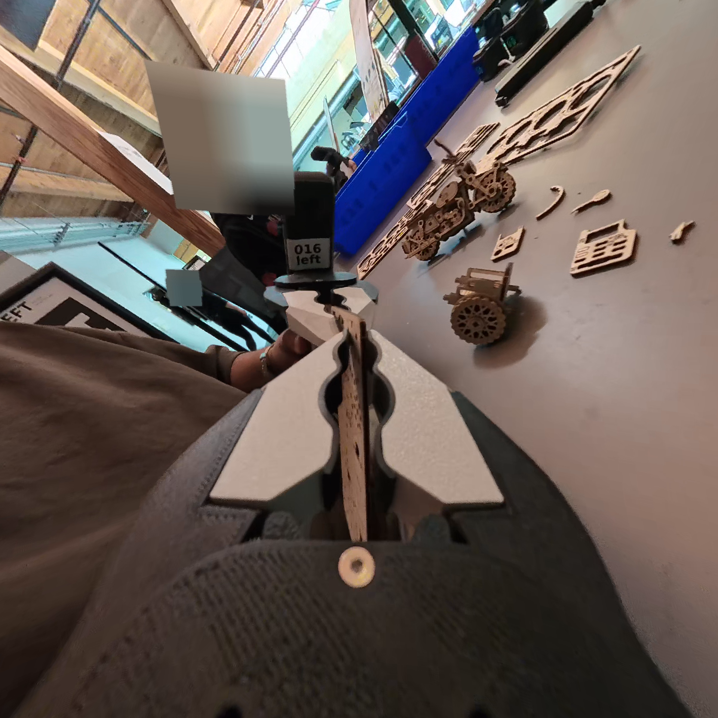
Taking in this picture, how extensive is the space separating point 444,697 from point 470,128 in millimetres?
742

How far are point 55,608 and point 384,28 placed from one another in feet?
21.227

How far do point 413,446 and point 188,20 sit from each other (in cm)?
565.5

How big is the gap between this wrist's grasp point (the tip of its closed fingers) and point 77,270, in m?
5.104

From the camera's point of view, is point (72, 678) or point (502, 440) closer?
point (72, 678)

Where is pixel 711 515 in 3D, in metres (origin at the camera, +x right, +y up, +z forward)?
(0.103, -0.046, 0.088)

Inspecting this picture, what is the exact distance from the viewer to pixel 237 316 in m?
1.745

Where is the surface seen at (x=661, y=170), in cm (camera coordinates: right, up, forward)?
(17.6, 11.0, 17.5)

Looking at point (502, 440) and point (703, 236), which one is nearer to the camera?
point (502, 440)

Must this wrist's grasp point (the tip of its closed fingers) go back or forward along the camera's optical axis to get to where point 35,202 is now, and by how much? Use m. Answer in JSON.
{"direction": "forward", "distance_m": 3.512}

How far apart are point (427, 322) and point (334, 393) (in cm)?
19.2

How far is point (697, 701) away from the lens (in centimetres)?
7.3

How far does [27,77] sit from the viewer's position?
4.779 feet

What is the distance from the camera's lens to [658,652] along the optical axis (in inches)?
3.21

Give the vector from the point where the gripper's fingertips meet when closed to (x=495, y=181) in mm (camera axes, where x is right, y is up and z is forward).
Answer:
(127, 150, 128)

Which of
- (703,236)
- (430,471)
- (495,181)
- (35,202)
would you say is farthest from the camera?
(35,202)

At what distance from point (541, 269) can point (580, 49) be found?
0.409 metres

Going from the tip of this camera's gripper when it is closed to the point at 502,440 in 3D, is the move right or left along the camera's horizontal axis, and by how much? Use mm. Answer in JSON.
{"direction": "right", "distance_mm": 37}

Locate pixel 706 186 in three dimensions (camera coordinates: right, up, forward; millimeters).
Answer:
(171, 85, 149)

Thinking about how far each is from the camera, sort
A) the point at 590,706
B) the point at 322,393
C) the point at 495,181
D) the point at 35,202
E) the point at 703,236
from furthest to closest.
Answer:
the point at 35,202 > the point at 495,181 > the point at 703,236 > the point at 322,393 > the point at 590,706

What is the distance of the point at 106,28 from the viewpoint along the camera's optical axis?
310.2 centimetres

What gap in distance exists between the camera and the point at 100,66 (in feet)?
10.862

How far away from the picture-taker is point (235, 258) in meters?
1.470

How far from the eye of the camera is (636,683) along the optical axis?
41 mm

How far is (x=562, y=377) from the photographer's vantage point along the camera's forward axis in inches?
5.81

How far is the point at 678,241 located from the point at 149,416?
36.5 cm

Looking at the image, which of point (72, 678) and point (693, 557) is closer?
point (72, 678)
